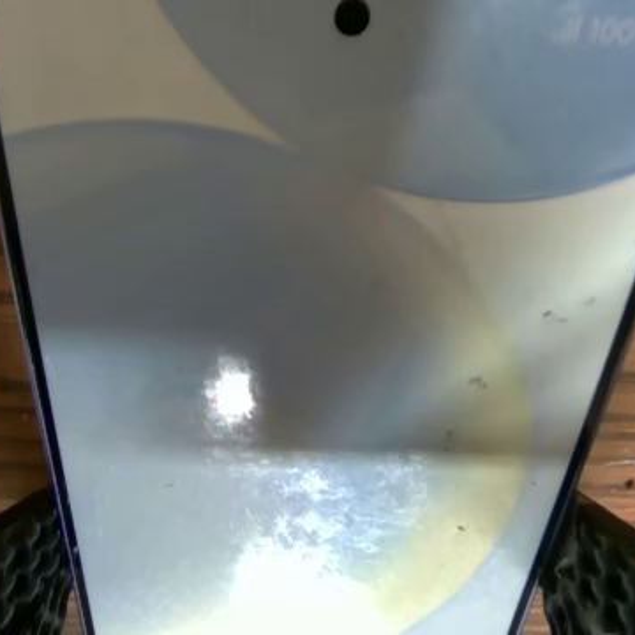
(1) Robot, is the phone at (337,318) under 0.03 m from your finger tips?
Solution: no
